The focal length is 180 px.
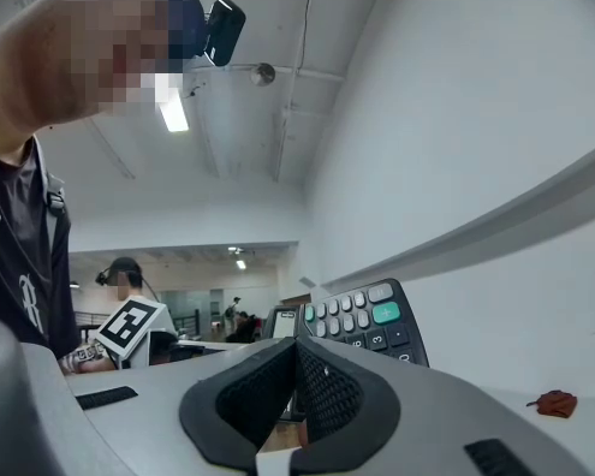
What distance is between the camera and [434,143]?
0.551 metres

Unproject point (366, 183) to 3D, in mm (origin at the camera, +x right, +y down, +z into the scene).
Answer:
(422, -339, 1069)

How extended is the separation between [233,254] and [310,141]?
328.9cm

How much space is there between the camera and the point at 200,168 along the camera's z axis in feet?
7.469

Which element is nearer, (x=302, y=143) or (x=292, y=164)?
(x=302, y=143)

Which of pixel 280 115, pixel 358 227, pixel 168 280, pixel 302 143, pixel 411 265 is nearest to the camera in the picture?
pixel 411 265

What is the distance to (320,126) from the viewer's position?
1645mm

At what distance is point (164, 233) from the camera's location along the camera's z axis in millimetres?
1972

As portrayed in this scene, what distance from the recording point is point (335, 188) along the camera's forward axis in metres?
1.509

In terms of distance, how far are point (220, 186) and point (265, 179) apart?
605mm

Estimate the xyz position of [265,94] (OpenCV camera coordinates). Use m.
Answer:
(-0.278, -1.287, 1.380)

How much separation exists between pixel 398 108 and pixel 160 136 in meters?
2.362

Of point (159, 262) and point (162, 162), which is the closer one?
point (162, 162)

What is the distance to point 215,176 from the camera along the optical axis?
228.7 cm

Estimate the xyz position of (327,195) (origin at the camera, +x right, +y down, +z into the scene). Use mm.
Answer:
(287, -408, 1707)

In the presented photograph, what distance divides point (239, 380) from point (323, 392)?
42mm

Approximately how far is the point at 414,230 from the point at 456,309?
1.308 ft

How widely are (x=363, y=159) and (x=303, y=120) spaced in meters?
0.867

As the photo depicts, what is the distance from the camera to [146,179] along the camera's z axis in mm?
2108

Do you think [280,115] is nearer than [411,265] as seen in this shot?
No

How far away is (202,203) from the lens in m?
2.155

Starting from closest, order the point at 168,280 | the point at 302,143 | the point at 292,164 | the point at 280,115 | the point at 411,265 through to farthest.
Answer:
the point at 411,265 → the point at 280,115 → the point at 302,143 → the point at 292,164 → the point at 168,280

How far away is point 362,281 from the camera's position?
4.666 ft
